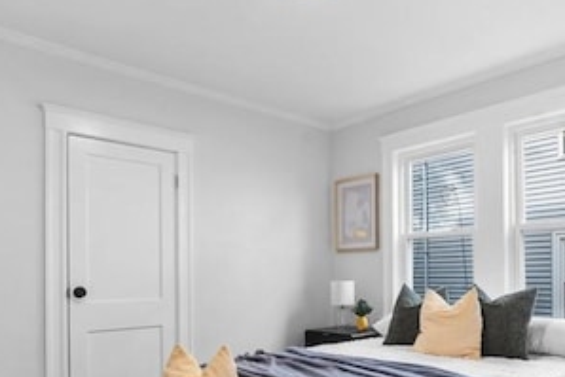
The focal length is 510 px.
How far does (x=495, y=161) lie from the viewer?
3.49 meters

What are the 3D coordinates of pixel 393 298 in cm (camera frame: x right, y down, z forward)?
(94, 93, 406)

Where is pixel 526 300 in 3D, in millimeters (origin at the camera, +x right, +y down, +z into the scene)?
(1433, 652, 2754)

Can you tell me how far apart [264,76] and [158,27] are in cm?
87

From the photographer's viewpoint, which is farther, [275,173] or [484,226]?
[275,173]

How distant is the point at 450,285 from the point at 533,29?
5.99ft

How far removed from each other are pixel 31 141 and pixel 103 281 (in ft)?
3.10

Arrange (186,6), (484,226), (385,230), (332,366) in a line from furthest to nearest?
(385,230), (484,226), (186,6), (332,366)

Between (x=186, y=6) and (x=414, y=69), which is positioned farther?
(x=414, y=69)

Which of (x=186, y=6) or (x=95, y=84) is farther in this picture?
(x=95, y=84)

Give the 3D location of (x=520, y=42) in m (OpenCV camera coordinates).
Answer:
(1.47, -0.87, 3.13)

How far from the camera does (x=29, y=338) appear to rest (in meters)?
3.11

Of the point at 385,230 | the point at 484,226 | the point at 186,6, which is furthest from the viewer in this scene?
the point at 385,230

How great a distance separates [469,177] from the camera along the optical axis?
12.3ft

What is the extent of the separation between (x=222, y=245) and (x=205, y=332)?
690mm

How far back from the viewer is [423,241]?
4.01m

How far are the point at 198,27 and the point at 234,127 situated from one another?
119 centimetres

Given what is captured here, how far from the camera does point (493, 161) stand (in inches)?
138

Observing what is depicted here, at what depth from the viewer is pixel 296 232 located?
4505mm

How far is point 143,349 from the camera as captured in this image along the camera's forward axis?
11.5 ft

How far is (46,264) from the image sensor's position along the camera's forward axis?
324 centimetres

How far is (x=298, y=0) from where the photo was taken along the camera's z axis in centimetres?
281

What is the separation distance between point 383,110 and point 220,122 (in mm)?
1355
